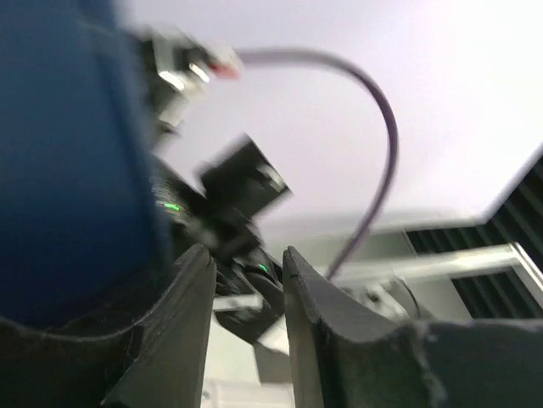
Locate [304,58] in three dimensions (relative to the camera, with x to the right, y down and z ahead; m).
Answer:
(0.040, -0.182, 0.462)

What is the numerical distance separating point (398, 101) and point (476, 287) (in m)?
1.895

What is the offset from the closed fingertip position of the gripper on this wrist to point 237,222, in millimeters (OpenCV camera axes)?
(-15, -5, 126)

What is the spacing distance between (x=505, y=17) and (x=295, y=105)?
29.4cm

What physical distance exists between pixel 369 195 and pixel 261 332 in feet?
1.519

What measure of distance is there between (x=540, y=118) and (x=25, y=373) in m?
0.829

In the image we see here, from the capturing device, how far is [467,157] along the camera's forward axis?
0.694 meters

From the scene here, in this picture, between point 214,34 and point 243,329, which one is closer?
point 243,329

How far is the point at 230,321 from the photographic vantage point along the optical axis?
287 millimetres

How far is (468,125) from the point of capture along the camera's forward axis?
63.2 cm

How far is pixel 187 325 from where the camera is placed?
0.317ft

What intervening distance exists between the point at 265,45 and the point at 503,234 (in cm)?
186.8

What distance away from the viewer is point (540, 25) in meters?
0.515

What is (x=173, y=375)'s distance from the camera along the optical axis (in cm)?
8.4

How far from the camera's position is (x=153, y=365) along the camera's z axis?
2.71 inches

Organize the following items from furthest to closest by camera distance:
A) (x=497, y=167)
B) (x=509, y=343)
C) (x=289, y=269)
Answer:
(x=497, y=167) → (x=289, y=269) → (x=509, y=343)

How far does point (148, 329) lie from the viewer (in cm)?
6.6

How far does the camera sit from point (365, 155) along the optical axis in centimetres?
62.6

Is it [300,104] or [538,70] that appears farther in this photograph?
[538,70]

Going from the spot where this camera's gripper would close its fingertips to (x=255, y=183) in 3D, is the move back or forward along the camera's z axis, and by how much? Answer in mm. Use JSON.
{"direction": "forward", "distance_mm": 116}

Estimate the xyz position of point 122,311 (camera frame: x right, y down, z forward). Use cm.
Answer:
(-3.3, 2.3, 7.8)

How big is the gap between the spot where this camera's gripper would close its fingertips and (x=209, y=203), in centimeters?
12.9

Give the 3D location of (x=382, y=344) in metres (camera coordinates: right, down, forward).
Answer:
(0.011, 0.014, 0.037)

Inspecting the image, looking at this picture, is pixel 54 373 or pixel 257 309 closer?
pixel 54 373

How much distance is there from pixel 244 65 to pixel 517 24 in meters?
0.374

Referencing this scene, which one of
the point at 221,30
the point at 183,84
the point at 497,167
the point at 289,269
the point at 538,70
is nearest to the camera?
the point at 289,269

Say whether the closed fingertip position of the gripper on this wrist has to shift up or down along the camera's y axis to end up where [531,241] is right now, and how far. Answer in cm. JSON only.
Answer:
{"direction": "down", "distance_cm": 15.8}
